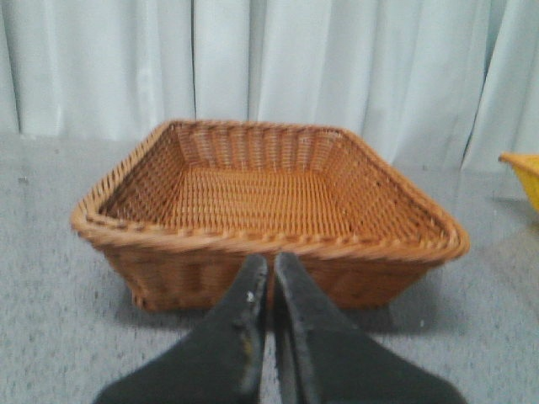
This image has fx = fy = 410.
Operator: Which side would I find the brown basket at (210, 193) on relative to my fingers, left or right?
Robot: Left
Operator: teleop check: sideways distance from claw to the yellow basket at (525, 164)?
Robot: Right by 0.284 metres
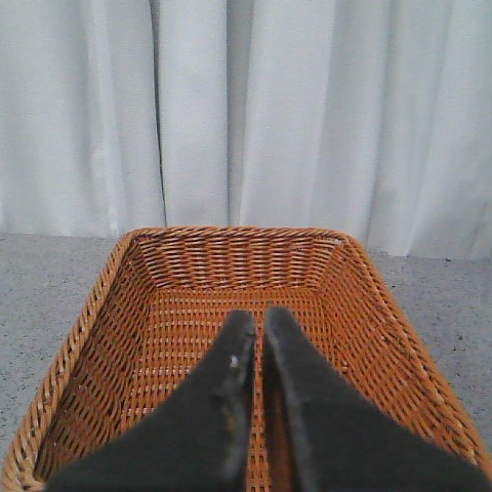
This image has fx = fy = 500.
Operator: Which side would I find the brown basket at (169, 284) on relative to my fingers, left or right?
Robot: Left
